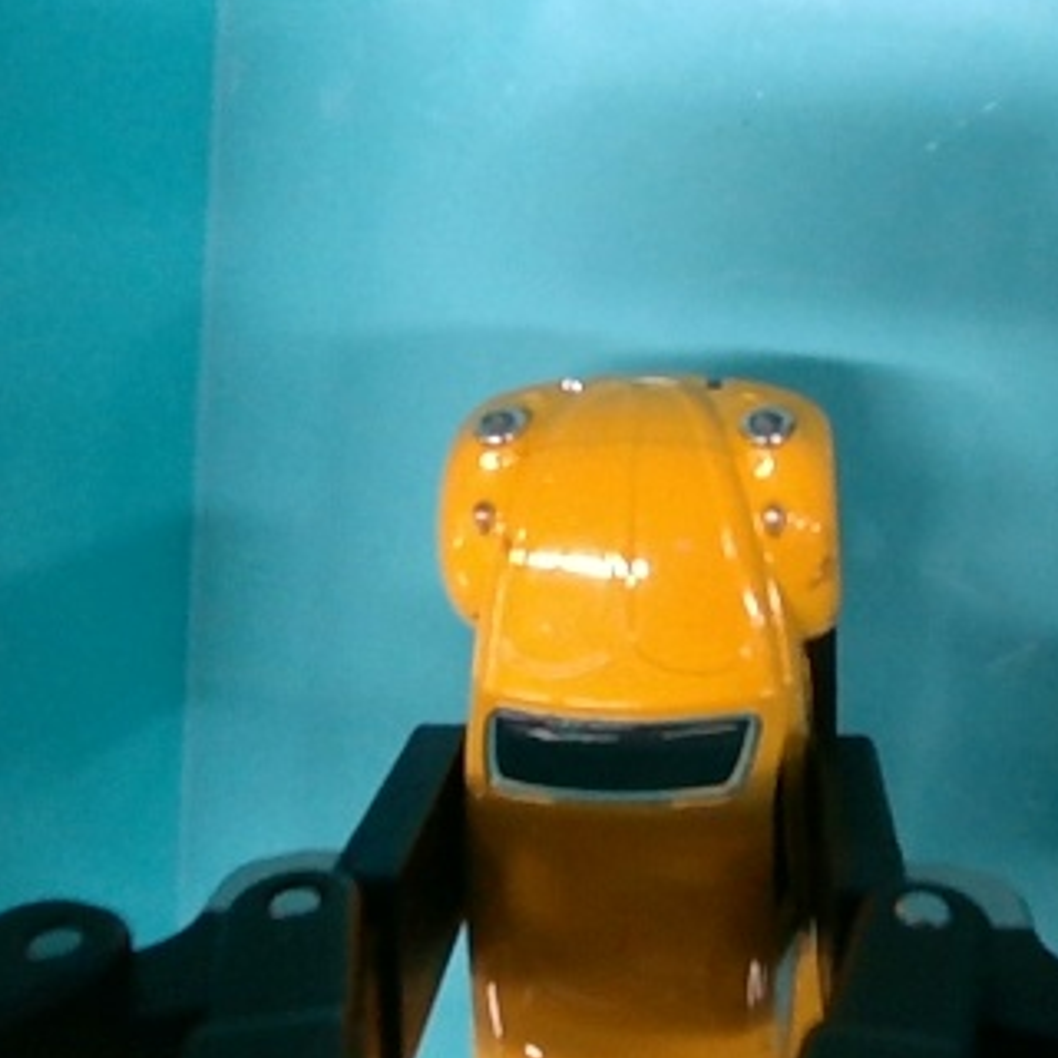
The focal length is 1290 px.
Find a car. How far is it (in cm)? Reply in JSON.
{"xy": [633, 524], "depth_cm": 13.9}
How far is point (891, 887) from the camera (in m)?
0.122
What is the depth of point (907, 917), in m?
0.116
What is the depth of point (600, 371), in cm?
20.0
